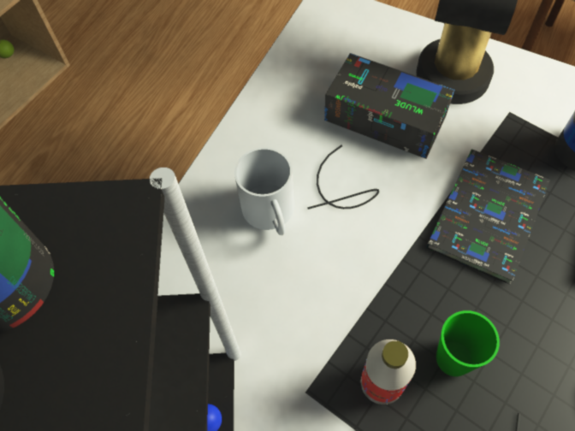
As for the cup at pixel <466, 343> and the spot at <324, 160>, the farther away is the spot at <324, 160>.
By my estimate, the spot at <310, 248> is 92.0 cm from the camera.
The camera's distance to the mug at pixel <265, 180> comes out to 95.9 cm.
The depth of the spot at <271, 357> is 84.2 cm.
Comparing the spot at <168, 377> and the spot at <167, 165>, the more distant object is the spot at <167, 165>.
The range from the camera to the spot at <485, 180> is 94.7 cm.
